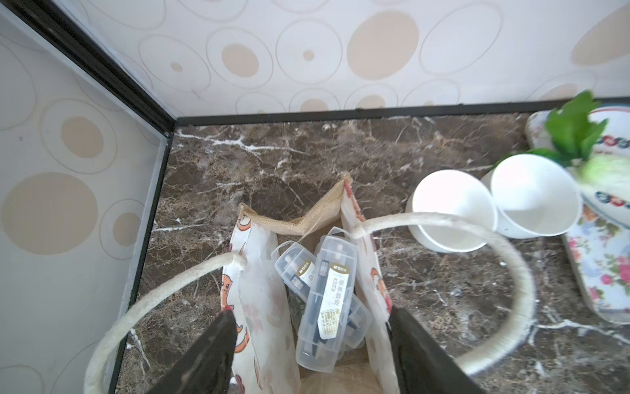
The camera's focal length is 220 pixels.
Q: So is the bag near (265, 370) closer to the fingertips, or the marble?
A: The bag.
